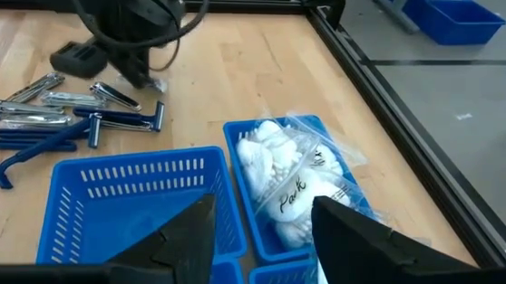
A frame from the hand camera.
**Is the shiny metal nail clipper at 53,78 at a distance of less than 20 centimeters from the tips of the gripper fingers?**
Nope

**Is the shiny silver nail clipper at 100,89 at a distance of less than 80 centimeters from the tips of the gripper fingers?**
Yep

